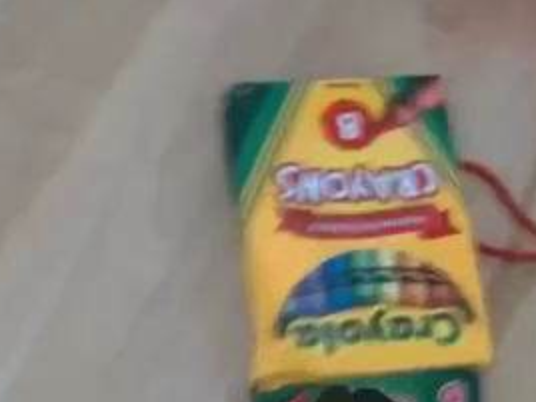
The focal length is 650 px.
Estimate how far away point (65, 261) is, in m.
0.191
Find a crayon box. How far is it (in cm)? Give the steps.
Position in the image: (359, 241)
Endpoints: (242, 268), (475, 244)
Span in pixels = √((475 - 242)² + (268 - 244)²) = 234 px
True span ≈ 7.2 cm
Distance = focal length · true span / span in pixels = 650 · 7.2 / 234 = 20.0 cm
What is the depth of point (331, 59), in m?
0.224
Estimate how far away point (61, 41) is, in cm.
21.1
